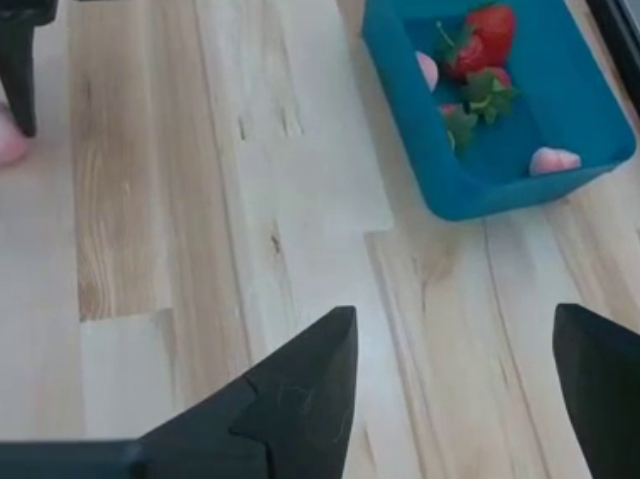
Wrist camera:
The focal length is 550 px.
**I want to know how far the spot at (129, 302) is from the camera.**
30.1 cm

**I want to know how far the spot at (487, 373) is from the camera.**
30.9 cm

**I want to know how far the spot at (287, 201) is from the camera.**
33.4 cm

